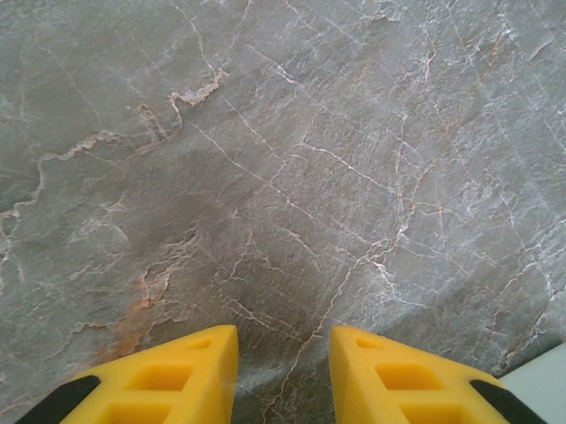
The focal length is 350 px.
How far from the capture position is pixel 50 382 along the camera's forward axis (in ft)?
0.278

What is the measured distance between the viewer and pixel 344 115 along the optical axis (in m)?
0.097

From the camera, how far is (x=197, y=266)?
9.1cm

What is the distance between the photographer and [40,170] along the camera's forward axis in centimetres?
8.1

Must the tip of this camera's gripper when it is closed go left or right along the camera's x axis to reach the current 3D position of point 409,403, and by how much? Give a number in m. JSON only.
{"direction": "right", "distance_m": 0.021}

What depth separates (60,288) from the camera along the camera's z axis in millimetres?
84

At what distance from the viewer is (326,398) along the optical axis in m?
0.102

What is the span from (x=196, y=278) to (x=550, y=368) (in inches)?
4.67

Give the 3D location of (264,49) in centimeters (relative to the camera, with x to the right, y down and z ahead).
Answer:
(-0.4, -4.3, 9.1)

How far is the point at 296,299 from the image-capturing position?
0.320ft

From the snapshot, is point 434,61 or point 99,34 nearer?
point 99,34

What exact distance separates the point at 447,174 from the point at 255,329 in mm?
74

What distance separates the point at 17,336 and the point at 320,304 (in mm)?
77

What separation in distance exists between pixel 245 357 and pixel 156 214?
0.150ft

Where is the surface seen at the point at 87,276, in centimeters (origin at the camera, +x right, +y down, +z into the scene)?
(-4.7, 1.6, 8.5)

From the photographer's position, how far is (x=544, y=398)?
108 mm

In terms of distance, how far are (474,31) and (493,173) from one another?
44 mm

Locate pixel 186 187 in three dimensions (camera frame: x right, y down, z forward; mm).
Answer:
(-24, -6, 89)

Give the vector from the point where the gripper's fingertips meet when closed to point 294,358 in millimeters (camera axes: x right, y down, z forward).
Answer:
(3, 7, 5)

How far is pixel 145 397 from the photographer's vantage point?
5.9 cm

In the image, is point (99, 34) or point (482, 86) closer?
point (99, 34)

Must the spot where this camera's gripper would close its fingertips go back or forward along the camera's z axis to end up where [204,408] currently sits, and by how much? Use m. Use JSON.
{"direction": "back", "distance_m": 0.034}

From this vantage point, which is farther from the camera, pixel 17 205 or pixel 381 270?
pixel 381 270

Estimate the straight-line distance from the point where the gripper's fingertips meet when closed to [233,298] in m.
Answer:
0.018
